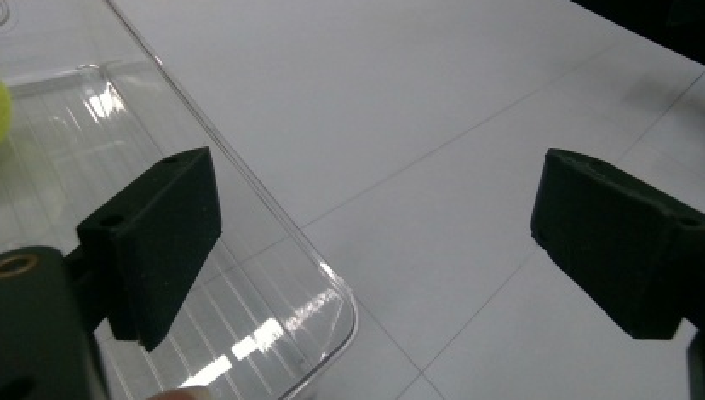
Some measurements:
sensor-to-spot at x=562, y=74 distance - 0.383 metres
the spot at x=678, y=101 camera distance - 0.391 metres
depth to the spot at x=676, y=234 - 0.061 metres
